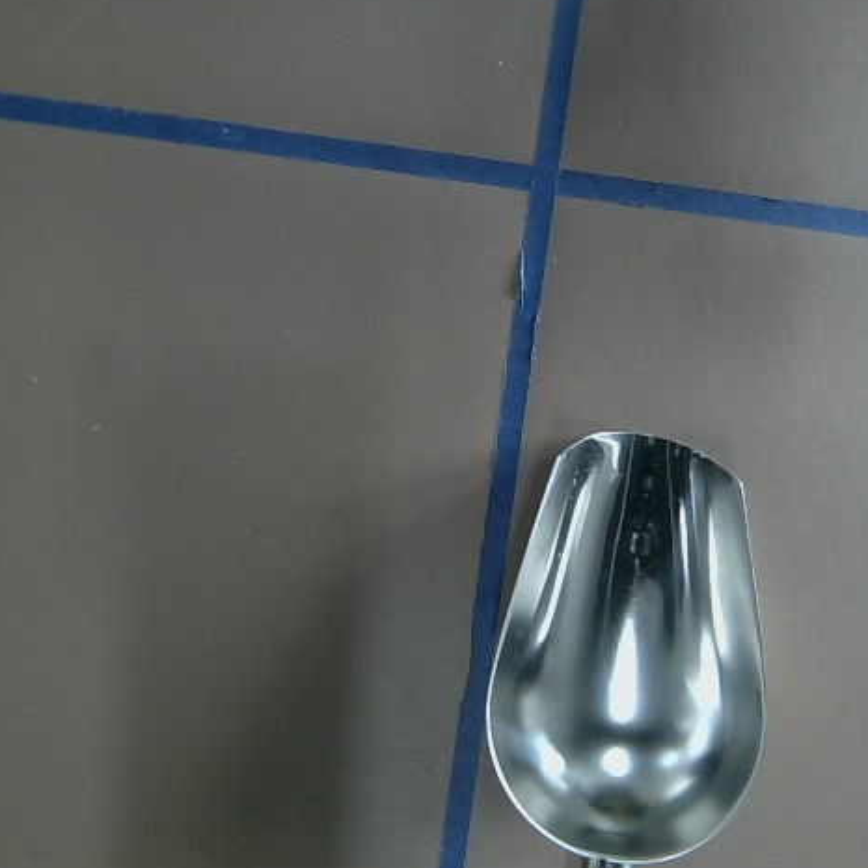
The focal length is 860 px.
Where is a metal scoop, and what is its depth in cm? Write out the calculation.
Location: (632, 639)
Edges: (501, 626), (765, 684)
Size in the image = sqrt((765 - 501)**2 + (684 - 626)**2) = 270 px
Physical size ~ 9.9 cm
Depth = focal length * physical size / size in the image = 860 * 9.9 / 270 = 31.5 cm
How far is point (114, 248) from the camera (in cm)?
32.8
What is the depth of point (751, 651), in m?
0.318
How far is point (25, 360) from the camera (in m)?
0.328
